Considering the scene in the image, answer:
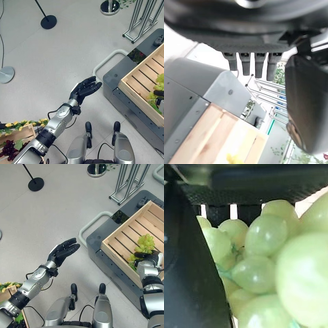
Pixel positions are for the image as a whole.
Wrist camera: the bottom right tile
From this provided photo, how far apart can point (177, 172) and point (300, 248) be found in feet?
0.162

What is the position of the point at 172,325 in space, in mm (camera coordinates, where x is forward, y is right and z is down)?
(65, -26, 28)

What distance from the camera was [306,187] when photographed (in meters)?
0.073

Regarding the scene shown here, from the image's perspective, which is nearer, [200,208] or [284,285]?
[284,285]

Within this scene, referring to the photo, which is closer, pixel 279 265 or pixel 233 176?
pixel 233 176

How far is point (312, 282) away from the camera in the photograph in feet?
0.239

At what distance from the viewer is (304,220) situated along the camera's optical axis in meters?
0.100

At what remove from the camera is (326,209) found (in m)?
0.093

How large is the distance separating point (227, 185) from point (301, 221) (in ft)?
0.162

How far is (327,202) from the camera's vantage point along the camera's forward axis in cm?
9.3

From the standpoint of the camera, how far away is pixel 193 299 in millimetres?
64

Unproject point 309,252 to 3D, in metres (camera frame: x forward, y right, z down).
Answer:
(0.073, 0.023, 0.002)

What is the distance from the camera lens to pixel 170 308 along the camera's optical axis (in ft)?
0.200

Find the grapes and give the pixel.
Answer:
(303, 281)

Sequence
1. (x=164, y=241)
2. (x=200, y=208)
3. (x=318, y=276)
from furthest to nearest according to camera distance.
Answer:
(x=200, y=208)
(x=318, y=276)
(x=164, y=241)

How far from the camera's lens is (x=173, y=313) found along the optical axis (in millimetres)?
62

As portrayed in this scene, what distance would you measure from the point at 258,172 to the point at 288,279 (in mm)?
40

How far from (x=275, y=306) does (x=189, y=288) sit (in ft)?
0.135
